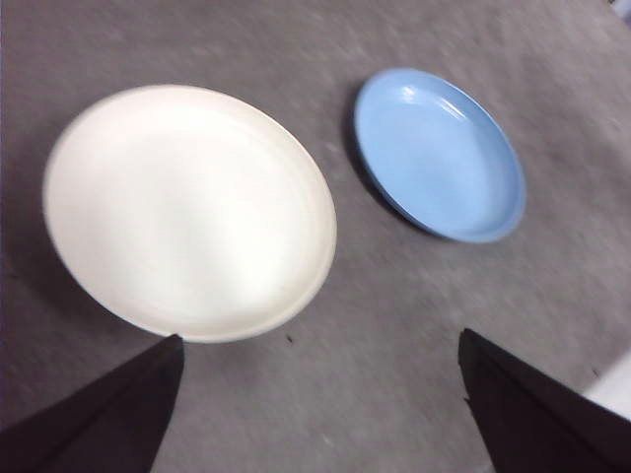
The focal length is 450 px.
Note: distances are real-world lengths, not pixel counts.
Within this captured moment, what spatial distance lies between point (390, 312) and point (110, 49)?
324 millimetres

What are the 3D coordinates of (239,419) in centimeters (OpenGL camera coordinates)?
(-5.6, -12.2, -30.0)

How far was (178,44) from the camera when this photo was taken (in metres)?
0.409

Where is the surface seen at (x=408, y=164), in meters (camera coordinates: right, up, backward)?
(0.088, 0.075, -0.460)

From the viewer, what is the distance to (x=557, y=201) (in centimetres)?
54.3

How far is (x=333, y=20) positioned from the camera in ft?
1.684

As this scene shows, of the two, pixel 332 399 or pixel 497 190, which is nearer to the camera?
pixel 332 399

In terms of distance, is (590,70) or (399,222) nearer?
(399,222)

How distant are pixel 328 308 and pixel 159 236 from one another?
14.1 centimetres

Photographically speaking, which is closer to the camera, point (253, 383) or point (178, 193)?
point (253, 383)

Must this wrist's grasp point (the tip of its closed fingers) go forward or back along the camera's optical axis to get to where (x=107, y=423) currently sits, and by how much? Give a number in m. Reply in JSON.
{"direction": "back", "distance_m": 0.036}

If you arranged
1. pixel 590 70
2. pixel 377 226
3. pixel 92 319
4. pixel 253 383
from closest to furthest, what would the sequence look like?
pixel 92 319
pixel 253 383
pixel 377 226
pixel 590 70

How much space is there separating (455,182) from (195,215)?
278 mm

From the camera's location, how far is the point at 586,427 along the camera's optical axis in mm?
75

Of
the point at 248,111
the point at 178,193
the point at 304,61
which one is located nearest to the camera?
the point at 178,193

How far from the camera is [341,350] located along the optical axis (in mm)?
351

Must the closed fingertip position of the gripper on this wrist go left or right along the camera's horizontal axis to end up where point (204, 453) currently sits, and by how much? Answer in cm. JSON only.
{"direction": "left", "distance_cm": 7.5}

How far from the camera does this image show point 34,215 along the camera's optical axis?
30.0cm

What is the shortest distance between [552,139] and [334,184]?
352mm

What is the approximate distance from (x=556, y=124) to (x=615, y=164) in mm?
109

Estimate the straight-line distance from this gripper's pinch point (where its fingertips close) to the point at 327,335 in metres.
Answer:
0.234

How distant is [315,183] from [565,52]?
575 millimetres

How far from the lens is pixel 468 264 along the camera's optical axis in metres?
0.442

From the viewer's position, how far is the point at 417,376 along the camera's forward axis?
367 millimetres

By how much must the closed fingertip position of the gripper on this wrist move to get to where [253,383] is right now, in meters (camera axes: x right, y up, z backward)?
(-0.049, -0.073, -0.190)

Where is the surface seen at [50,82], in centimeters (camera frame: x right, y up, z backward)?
(-20.8, 11.9, -34.4)

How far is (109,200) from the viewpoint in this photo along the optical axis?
312 mm
